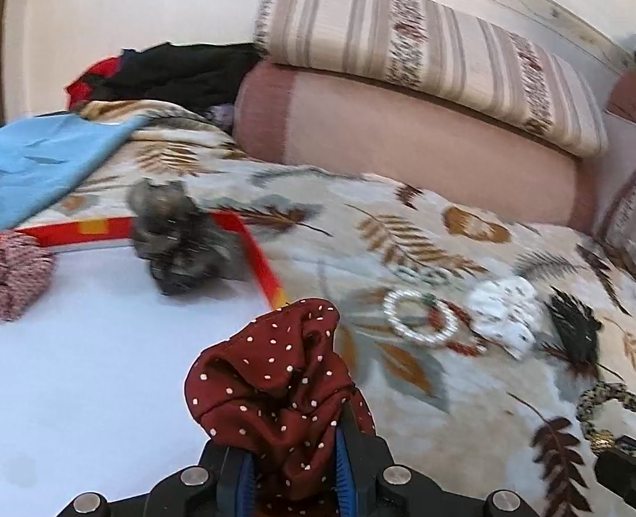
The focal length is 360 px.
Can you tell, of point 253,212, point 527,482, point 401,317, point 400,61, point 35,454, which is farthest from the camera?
point 400,61

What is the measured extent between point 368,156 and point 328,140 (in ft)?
0.26

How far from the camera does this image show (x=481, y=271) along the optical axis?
0.40 metres

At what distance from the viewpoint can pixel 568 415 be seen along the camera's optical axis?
0.23 meters

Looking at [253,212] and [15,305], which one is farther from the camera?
[253,212]

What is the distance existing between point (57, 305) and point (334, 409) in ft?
0.74

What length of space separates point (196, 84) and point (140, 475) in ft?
2.44

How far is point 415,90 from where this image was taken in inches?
23.82

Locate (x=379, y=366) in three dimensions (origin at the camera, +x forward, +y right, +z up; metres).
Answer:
(0.244, 0.044, -0.075)

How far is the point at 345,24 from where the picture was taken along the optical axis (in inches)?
21.32

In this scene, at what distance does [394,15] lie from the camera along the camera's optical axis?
569 millimetres

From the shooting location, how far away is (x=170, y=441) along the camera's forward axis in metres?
0.15

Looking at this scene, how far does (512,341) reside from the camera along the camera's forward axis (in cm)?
27.3

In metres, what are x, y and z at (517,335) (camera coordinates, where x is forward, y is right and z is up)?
(0.275, 0.175, -0.060)

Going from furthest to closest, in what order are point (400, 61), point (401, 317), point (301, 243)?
point (400, 61), point (301, 243), point (401, 317)

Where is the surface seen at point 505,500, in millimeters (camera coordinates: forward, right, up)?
(59, 44, -52)

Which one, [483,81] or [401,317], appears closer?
[401,317]

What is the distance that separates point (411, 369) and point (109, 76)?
0.90 m

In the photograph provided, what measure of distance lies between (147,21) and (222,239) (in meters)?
0.90

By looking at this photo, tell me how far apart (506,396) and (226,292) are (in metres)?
0.23

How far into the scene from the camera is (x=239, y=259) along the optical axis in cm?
26.6

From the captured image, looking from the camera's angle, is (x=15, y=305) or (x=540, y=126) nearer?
(x=15, y=305)

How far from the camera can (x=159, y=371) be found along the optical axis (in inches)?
7.45
